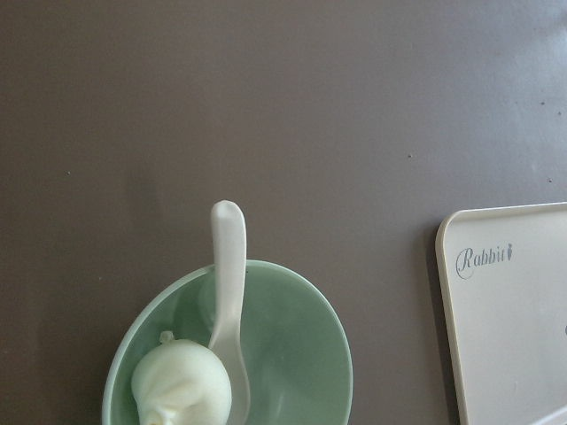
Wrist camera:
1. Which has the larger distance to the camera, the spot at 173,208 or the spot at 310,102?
I think the spot at 310,102.
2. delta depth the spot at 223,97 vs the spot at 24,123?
0.059 metres farther.
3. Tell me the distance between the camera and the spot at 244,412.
Depth: 0.259 metres.
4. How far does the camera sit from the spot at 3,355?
0.211 metres.
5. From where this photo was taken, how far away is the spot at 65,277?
Somewhere near 0.229 metres.
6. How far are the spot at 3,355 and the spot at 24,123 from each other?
0.125 metres or so.
